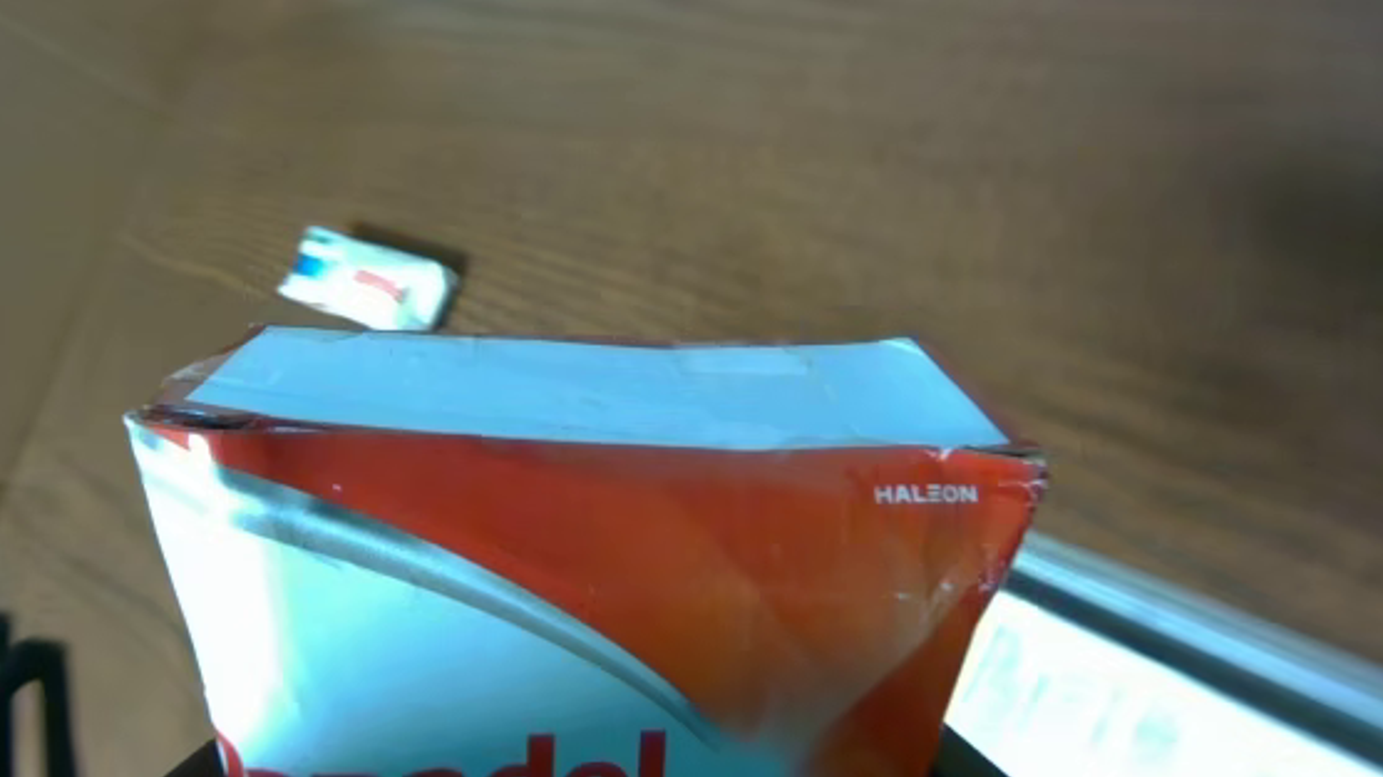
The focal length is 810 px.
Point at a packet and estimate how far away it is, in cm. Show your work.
Location: (587, 579)
Edge pixels: (182, 604), (984, 604)
Size in pixels = 984 - 182 = 802 px
Physical size ≈ 6.1 cm
Distance from the camera = focal length · physical size / size in pixels = 810 · 6.1 / 802 = 6.2 cm
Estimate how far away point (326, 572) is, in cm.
5.8
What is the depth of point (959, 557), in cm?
6.1
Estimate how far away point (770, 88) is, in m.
0.38
